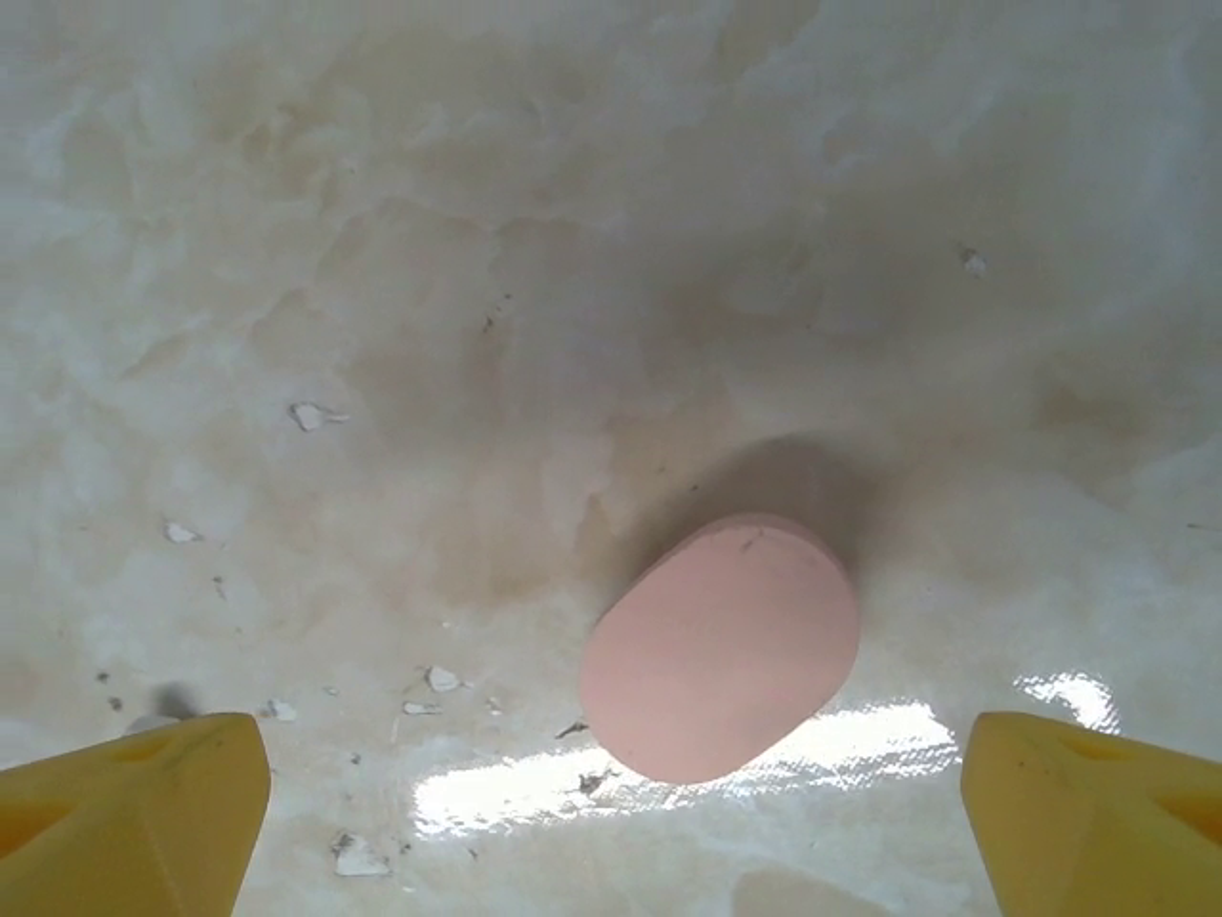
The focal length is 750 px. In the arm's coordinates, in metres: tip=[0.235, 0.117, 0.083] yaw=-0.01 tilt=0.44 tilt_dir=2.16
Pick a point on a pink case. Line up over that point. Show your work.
Pink case: pixel (724, 646)
Going straight down, the gripper lands at: (682, 628)
Gap right in the picture: about 0.008 m
Gap up in the picture: about -0.003 m
Picture right, in the arm's axes = (cos(yaw), sin(yaw)) = (cos(-0.01), sin(-0.01)) = (1.000, -0.010)
Picture up, in the arm's axes = (-sin(yaw), cos(yaw)) = (0.010, 1.000)
Move = gap right * picture right + gap up * picture up = 0.008 * (1.000, -0.010) + (-0.003) * (0.010, 1.000) = (0.008, -0.003) m
Target = tip + move = (0.235, 0.117) + (0.008, -0.003) = (0.243, 0.114) m
Length of the move = sqrt(0.008^2 + (-0.003)^2) = 0.009 m
Already lined up (within 0.02 m)? 0.009 < 0.02, so yes
